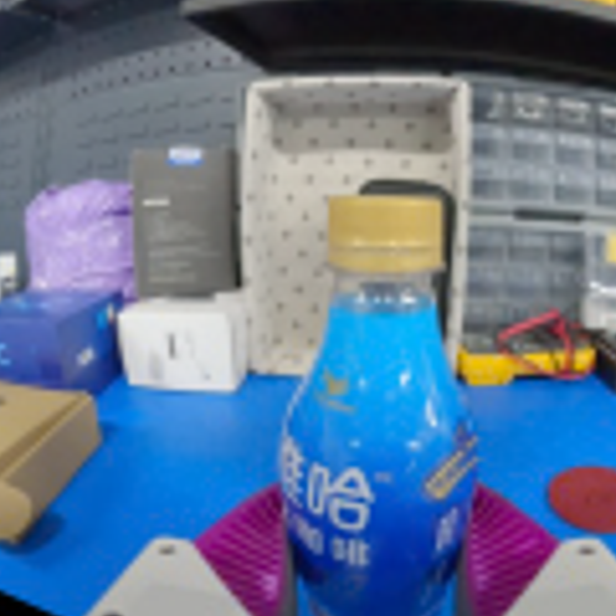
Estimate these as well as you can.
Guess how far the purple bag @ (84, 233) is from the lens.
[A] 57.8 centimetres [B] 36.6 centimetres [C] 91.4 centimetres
[A] 57.8 centimetres

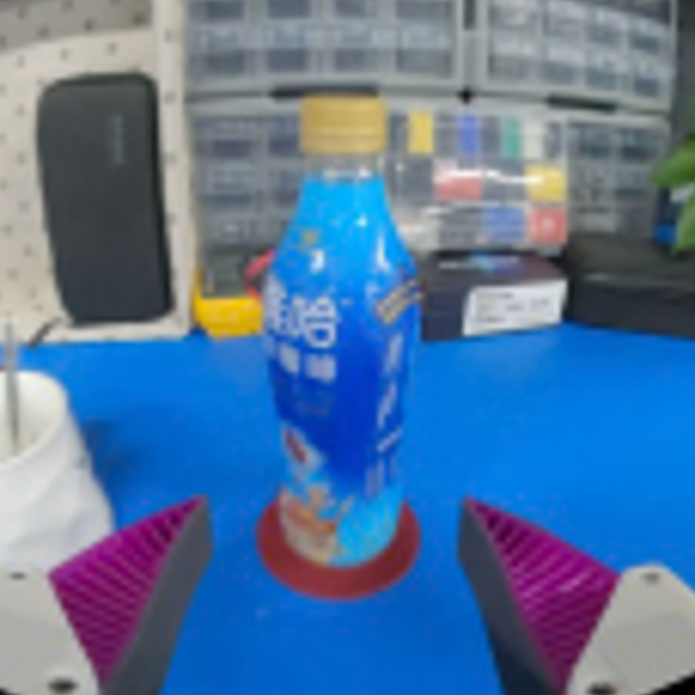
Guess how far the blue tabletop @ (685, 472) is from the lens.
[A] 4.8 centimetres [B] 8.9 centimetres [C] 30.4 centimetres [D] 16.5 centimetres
[C] 30.4 centimetres

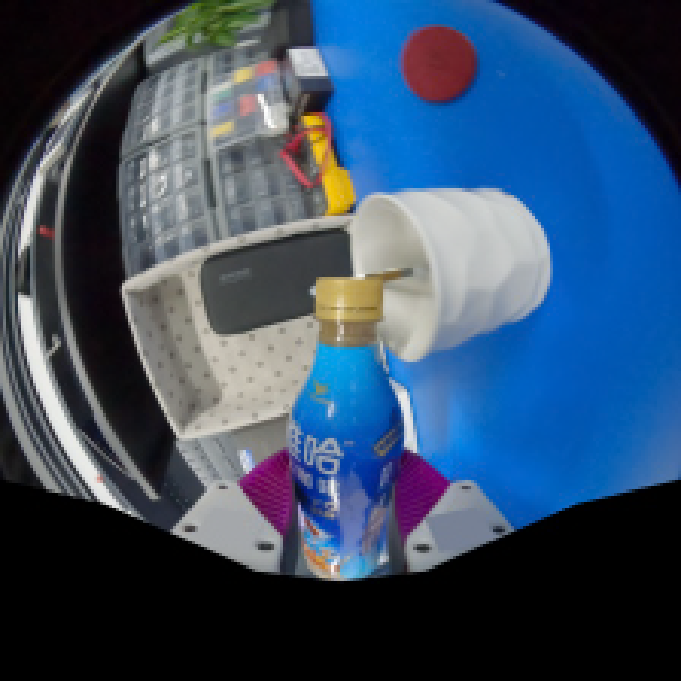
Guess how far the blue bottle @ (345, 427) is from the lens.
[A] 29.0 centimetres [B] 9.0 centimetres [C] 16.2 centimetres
[B] 9.0 centimetres

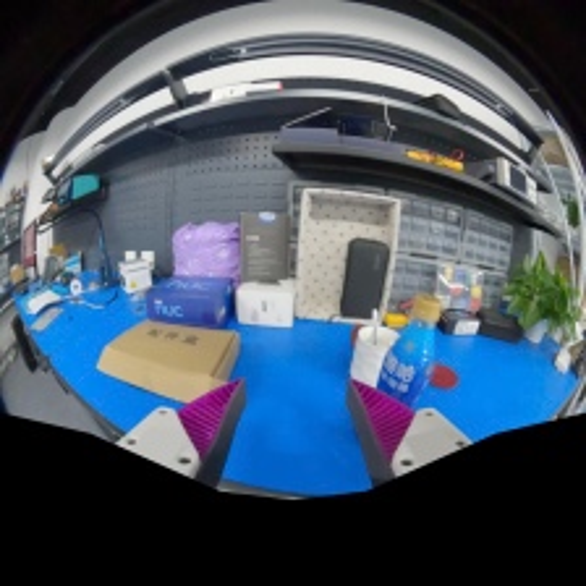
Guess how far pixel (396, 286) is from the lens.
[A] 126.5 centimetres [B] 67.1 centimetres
[B] 67.1 centimetres

